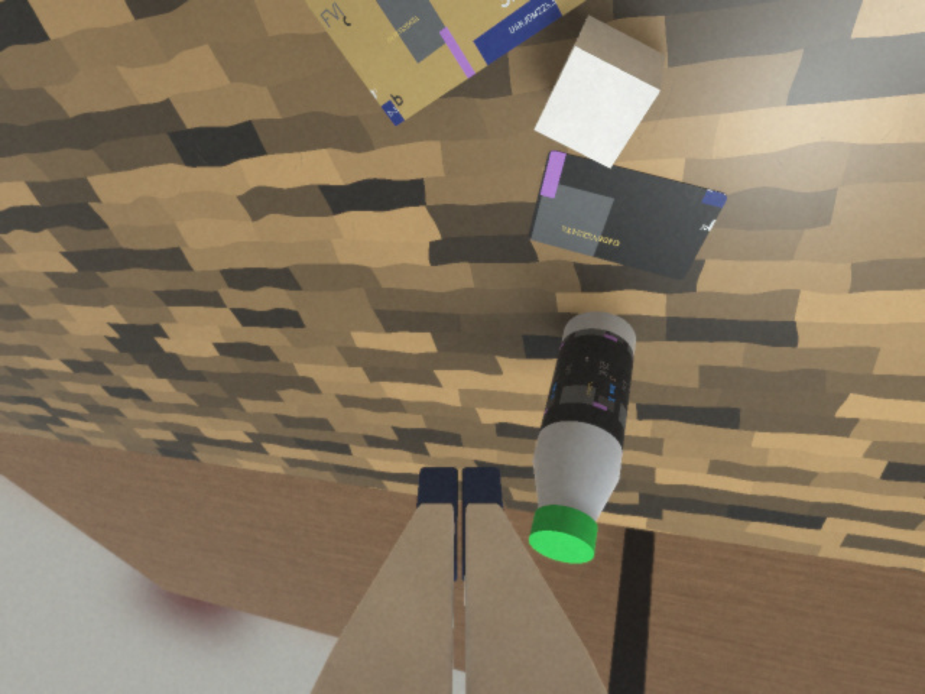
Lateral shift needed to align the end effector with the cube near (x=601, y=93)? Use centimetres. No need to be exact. Measured left/right from the fingertips, the cube near (x=601, y=93) sits 5 cm to the right.
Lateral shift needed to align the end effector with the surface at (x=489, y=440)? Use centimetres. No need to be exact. Measured left/right from the fingertips, the surface at (x=489, y=440) sits 2 cm to the right.
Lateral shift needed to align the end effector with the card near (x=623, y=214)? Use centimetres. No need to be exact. Measured left/right from the fingertips, the card near (x=623, y=214) sits 8 cm to the right.
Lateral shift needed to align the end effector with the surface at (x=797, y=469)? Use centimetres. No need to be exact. Measured left/right from the fingertips, the surface at (x=797, y=469) sits 23 cm to the right.
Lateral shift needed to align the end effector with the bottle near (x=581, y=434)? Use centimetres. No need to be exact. Measured left/right from the fingertips, the bottle near (x=581, y=434) sits 6 cm to the right.
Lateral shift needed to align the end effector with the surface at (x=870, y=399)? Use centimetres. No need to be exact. Measured left/right from the fingertips, the surface at (x=870, y=399) sits 23 cm to the right.
